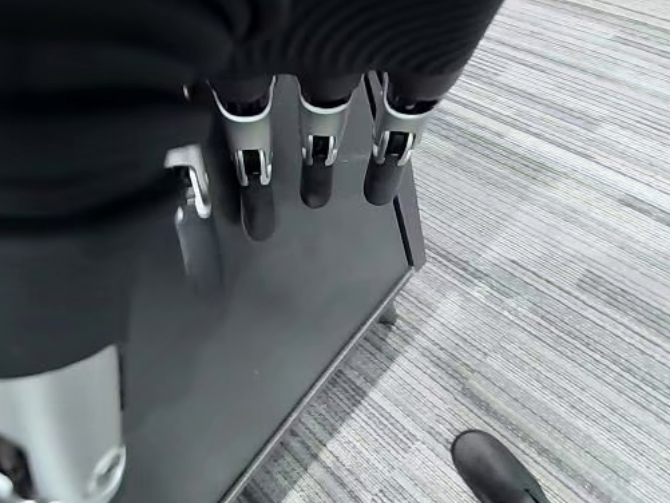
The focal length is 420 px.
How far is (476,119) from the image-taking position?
77.5cm

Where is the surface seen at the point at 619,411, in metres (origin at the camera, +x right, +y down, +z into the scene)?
(0.351, 0.201, 0.556)

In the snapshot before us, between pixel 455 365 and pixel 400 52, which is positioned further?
pixel 455 365

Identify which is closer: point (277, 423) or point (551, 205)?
point (277, 423)

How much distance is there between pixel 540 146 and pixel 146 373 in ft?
2.32

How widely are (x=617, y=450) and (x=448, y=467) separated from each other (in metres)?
0.20

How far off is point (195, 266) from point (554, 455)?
0.56 meters

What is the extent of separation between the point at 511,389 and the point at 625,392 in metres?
0.13

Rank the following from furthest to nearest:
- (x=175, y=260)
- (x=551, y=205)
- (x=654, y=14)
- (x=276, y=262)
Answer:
1. (x=654, y=14)
2. (x=551, y=205)
3. (x=276, y=262)
4. (x=175, y=260)

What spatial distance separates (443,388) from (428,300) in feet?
0.43

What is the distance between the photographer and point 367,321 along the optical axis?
407mm

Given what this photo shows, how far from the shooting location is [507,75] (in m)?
0.80

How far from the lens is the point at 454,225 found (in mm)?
704

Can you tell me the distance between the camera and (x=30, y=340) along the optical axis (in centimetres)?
5.8

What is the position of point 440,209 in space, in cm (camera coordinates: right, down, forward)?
(16.7, -6.6, 72.0)

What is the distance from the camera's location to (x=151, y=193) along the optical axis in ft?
0.21

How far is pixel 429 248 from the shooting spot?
697 millimetres

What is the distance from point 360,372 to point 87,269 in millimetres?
610

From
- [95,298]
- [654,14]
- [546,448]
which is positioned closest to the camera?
[95,298]

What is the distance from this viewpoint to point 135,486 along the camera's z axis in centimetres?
24.6

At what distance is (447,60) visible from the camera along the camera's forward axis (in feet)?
0.28

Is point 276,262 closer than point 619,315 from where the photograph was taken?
Yes

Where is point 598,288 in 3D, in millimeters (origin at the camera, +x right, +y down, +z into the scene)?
(353, 53, 621)
